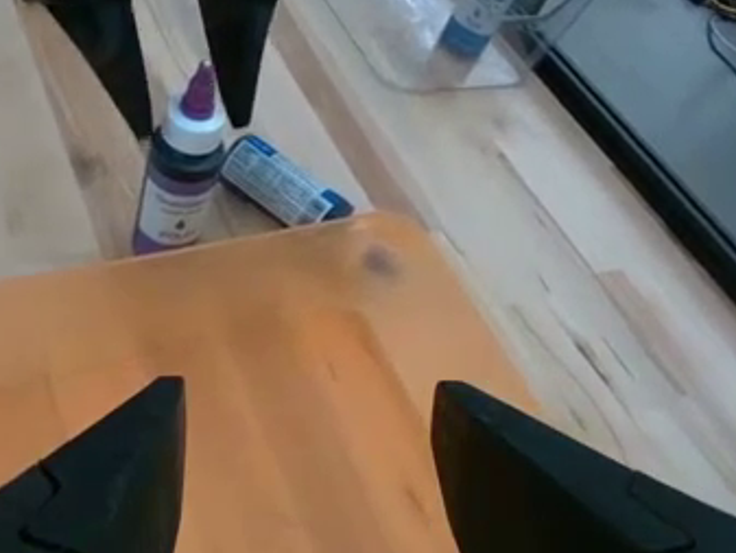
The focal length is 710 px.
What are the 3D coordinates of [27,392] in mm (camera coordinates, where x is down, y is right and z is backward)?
(53, -154, -298)

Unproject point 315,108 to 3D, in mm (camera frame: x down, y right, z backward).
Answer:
(-118, -38, -499)

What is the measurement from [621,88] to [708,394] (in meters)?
2.390

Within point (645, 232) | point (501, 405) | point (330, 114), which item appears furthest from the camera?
point (645, 232)

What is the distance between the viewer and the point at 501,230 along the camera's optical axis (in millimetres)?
491

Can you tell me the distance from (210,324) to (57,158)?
13.9 cm

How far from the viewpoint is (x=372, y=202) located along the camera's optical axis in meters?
0.461

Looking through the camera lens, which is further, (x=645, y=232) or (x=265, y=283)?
(x=645, y=232)

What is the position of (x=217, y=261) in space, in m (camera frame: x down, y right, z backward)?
(-0.007, -0.070, -0.319)

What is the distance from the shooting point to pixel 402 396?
37.7 cm

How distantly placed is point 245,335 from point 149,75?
8.24 inches

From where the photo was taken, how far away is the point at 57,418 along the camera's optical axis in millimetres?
296

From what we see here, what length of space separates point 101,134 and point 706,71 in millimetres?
2987

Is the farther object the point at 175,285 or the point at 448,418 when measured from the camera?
the point at 175,285

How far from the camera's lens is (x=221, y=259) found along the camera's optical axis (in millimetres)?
320

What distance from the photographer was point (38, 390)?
300mm

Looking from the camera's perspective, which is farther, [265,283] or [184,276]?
[265,283]

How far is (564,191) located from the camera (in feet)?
1.785

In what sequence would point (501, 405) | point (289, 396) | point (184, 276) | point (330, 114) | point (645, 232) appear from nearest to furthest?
point (501, 405) → point (184, 276) → point (289, 396) → point (330, 114) → point (645, 232)

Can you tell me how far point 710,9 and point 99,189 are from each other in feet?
11.636

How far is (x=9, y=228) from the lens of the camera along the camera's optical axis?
13.64 inches

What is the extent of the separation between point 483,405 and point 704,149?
2.718 metres

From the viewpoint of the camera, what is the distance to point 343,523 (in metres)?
0.321
